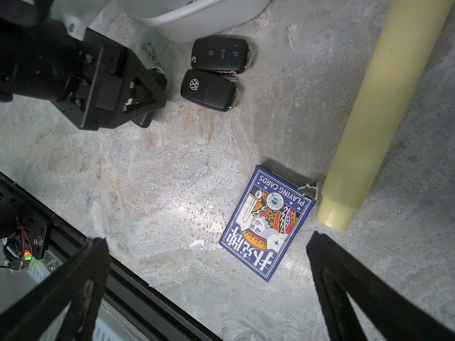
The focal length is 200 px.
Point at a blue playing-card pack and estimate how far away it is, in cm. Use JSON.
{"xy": [273, 209], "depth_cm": 19.3}
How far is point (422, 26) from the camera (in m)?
0.148
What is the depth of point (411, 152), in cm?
17.1
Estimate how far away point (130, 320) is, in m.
0.273
